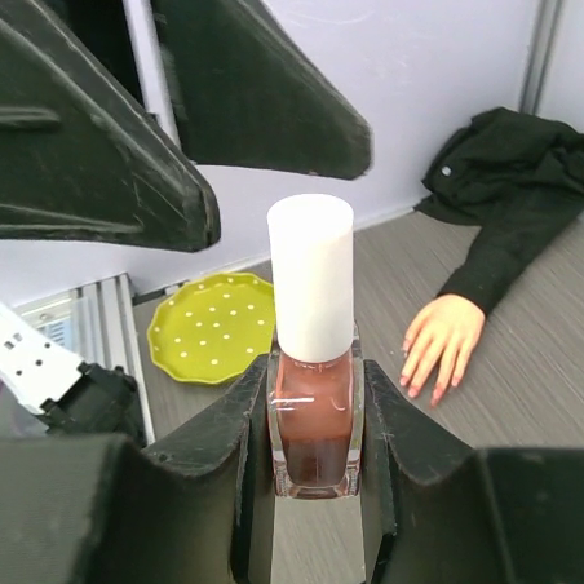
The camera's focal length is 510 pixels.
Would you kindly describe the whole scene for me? Dark gripper fingers hold a small clear bottle with a white cap and reddish-brown contents in the foreground. Behind it, a yellow-green item with white dots and a scalloped edge lies on a grey surface, near a hand that looks artificial coming out of a black sleeve. Pale walls stand at the back, and some metal and white equipment is at the left.
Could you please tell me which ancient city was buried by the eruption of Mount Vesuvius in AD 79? Pompeii
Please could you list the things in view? Gripper, capped bottle, dotted green item, hand, black sleeve, equipment
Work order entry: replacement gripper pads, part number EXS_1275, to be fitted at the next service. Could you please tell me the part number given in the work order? EXS_1275
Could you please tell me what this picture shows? A robot gripper is holding a small bottle with a white cap above a grey surface, with a plate-like green item and a hand in a black sleeve beyond it.
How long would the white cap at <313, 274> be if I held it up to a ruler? 3.4 centimetres
